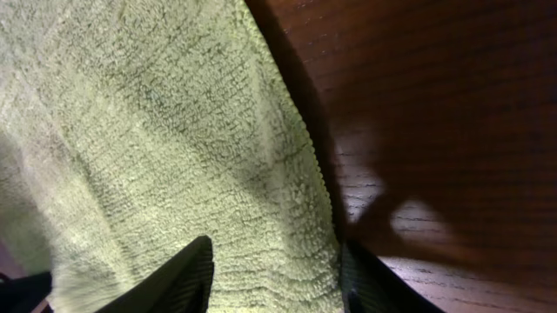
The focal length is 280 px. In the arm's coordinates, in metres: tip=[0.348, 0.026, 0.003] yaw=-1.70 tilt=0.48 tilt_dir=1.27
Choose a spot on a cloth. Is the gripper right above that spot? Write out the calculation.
Cloth: pixel (157, 156)
Where the gripper would land: (288, 241)
Offset right in the picture ≈ -0.068 m
Offset up in the picture ≈ 0.019 m
Picture right, in the arm's axes = (cos(yaw), sin(yaw)) = (cos(-1.70), sin(-1.70)) = (-0.129, -0.992)
Picture up, in the arm's axes = (-sin(yaw), cos(yaw)) = (0.992, -0.129)
Move = offset right × picture right + offset up × picture up = -0.068 × (-0.129, -0.992) + 0.019 × (0.992, -0.129) = (0.028, 0.065) m
Target = tip + move = (0.348, 0.026) + (0.028, 0.065) = (0.376, 0.091) m
Length of the move = √(0.028² + 0.065²) = 0.071 m
Lined up (within 0.02 m)? 0.071 ≥ 0.02, so no
